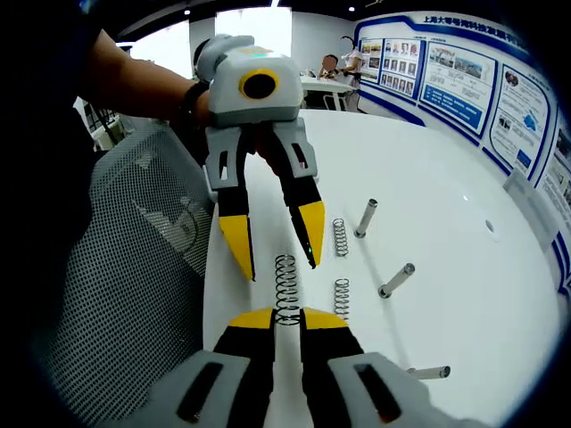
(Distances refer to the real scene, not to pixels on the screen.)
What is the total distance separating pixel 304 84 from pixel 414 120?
69.44 inches

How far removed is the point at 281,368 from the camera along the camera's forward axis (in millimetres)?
134

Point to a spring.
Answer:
(285, 287)

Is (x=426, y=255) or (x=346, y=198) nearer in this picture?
(x=426, y=255)

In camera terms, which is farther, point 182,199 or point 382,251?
point 182,199

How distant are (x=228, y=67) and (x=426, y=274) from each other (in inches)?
11.88

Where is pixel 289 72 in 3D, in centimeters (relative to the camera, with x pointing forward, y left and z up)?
(10.2, 0.0, 10.3)

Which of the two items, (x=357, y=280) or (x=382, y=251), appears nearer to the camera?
(x=357, y=280)

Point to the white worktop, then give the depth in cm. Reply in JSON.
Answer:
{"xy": [446, 267], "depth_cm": 20.0}

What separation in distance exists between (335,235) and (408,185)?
0.745 feet

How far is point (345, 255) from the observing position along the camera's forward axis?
220mm

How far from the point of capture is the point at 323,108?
2118mm

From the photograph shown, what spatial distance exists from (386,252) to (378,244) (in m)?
0.016

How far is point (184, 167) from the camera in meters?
0.251

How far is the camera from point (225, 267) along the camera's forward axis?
20.7cm

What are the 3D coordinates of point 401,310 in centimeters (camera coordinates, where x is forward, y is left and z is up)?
(16.8, -12.7, -10.2)

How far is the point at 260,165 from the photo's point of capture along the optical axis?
356mm

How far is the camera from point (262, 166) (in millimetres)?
354

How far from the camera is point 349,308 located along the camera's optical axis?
0.573 feet
